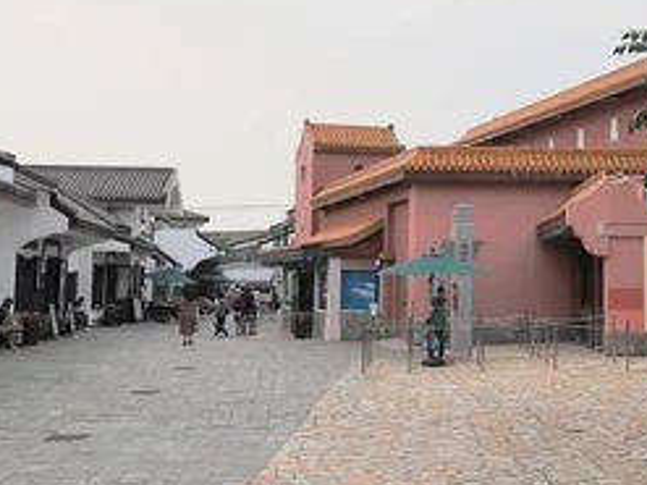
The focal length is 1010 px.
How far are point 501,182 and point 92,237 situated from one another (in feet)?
50.6

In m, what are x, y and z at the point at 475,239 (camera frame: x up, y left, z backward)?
(0.05, -3.76, -24.93)

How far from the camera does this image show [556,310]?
85.4ft

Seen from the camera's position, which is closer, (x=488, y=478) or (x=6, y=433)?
(x=488, y=478)

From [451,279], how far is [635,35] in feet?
45.7

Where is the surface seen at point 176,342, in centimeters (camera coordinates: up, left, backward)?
(-285, 414, -3135)

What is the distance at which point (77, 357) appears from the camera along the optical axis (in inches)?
967

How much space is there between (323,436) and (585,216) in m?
12.0

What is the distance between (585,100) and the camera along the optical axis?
28352mm

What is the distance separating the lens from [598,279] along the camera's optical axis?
949 inches

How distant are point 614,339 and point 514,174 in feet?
19.1

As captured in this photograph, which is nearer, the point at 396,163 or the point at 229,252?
the point at 396,163

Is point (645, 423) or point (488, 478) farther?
point (645, 423)

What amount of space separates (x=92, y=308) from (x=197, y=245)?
22993 mm

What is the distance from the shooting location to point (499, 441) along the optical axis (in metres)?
11.1

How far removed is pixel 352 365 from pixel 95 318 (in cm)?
2251

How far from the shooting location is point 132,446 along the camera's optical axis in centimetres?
1165

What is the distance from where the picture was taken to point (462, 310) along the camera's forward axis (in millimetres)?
23345

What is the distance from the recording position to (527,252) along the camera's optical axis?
25930mm

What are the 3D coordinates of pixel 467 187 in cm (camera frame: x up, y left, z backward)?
(141, -373, -2611)

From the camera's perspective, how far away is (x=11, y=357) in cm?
2439

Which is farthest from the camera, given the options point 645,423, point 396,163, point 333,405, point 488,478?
point 396,163

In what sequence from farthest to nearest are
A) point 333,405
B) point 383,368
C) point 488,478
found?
1. point 383,368
2. point 333,405
3. point 488,478
